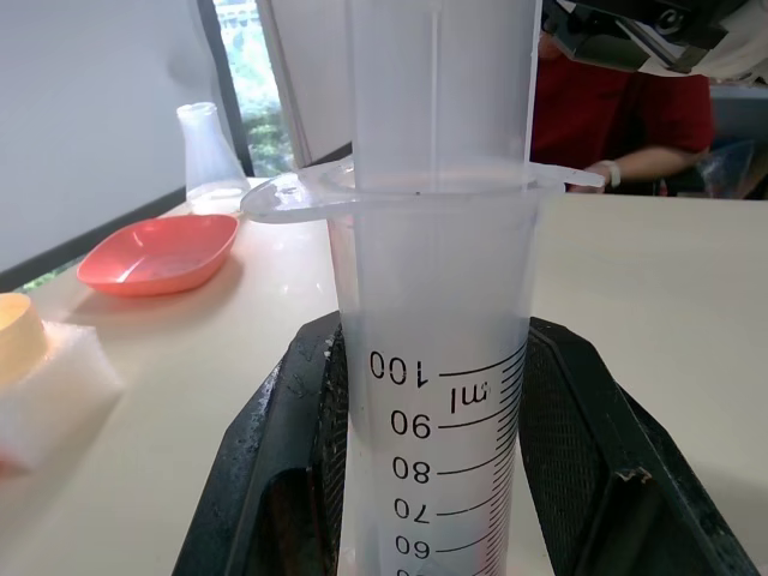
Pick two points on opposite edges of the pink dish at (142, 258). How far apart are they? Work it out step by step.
True size ~ 15.5 cm
Endpoints: (79, 266), (231, 248)
Size in pixels = sqrt((231 - 79)**2 + (266 - 248)**2) = 153 px
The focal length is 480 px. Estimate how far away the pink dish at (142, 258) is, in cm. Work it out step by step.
Distance from the camera = focal length * true size / size in pixels = 480 * 15.5 / 153 = 48.6 cm
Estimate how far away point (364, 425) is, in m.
0.084
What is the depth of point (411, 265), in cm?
6.9
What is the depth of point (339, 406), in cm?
7.7
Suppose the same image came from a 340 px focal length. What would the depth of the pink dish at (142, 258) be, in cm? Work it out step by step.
Distance from the camera = focal length * true size / size in pixels = 340 * 15.5 / 153 = 34.4 cm
